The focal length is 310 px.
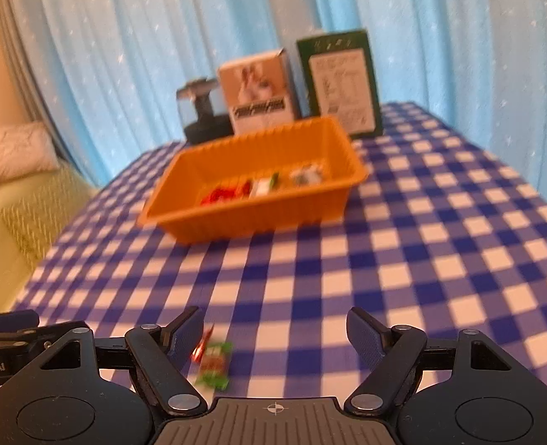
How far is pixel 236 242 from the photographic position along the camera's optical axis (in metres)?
0.384

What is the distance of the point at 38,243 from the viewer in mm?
1038

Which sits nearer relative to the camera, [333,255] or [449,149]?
[333,255]

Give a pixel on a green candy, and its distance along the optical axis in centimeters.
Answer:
[216,364], 22.6 centimeters

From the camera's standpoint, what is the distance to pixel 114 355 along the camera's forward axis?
0.077m

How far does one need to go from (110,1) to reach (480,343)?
1.314 m

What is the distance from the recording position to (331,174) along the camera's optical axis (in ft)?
1.511

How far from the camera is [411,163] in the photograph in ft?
1.439

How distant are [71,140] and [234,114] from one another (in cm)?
117.0

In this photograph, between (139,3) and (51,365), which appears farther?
(139,3)

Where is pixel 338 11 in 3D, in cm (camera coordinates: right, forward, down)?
(18.1, 72.6, -60.1)

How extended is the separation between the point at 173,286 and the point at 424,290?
268 mm

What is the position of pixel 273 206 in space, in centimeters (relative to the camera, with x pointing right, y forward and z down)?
(0.0, 35.1, -1.8)

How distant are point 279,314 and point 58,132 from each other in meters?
1.609

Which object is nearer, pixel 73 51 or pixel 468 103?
pixel 468 103

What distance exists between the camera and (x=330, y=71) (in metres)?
0.491

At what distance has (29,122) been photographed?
1304 millimetres

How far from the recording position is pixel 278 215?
36.5 centimetres
